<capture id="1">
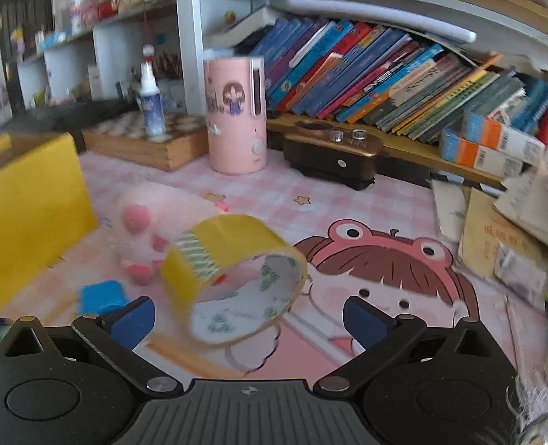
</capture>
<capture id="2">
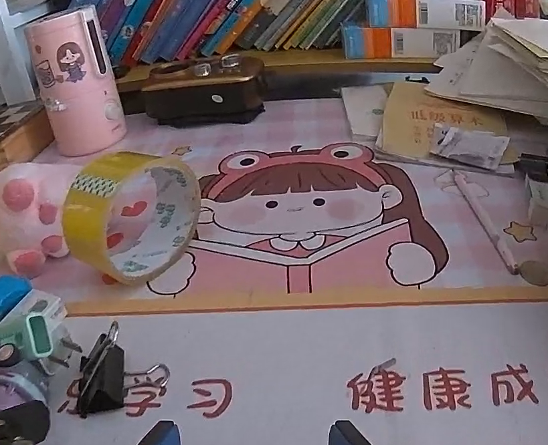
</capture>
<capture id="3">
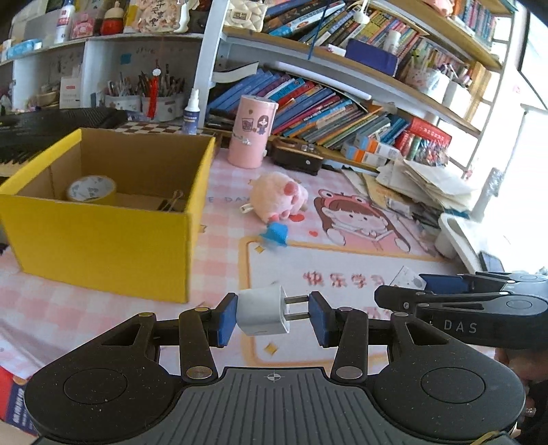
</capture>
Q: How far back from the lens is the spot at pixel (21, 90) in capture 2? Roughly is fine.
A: It's about 0.62 m away.
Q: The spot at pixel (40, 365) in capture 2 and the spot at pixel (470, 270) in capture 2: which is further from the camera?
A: The spot at pixel (470, 270) in capture 2 is further.
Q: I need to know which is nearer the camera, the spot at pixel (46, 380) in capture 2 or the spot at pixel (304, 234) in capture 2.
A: The spot at pixel (46, 380) in capture 2 is nearer the lens.
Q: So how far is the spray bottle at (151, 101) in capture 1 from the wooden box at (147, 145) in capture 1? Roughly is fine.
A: Close to 0.07 m.
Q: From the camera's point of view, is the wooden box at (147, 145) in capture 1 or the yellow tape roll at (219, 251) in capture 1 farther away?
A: It would be the wooden box.
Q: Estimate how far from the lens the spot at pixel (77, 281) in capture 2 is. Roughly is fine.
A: Around 0.34 m.
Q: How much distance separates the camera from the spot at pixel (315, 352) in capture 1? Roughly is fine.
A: Its depth is about 0.19 m.
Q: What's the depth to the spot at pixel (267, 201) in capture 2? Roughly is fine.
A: The camera is 0.40 m from the spot at pixel (267, 201) in capture 2.
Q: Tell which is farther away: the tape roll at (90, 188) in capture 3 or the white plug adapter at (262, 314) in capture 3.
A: The tape roll is deeper.
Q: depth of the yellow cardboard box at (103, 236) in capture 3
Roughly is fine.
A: Approximately 0.19 m.
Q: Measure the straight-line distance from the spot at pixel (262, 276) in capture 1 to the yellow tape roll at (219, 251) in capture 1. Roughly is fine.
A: Estimated: 0.07 m.
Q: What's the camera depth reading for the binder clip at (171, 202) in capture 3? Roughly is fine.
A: Depth: 0.36 m.
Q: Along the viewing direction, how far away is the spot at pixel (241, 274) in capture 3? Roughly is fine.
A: About 0.31 m.
